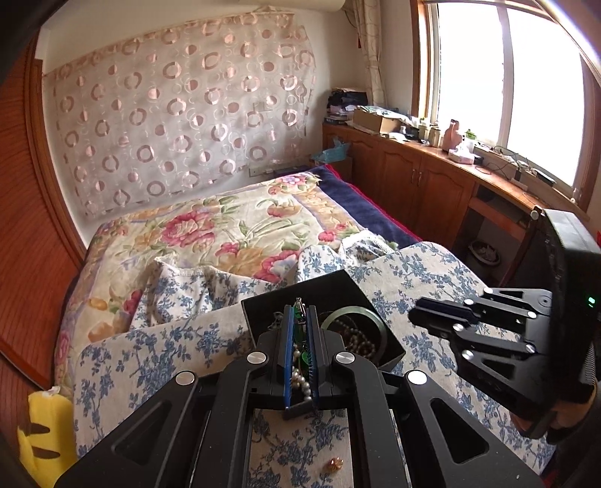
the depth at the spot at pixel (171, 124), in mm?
about 1386 mm
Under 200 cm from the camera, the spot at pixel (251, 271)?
yep
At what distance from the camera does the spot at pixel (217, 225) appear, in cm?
about 99.1 cm
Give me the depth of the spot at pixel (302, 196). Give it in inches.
about 46.7 in
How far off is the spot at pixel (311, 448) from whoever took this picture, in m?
about 0.167 m
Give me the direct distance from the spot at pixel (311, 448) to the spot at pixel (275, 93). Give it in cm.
about 211.0 cm
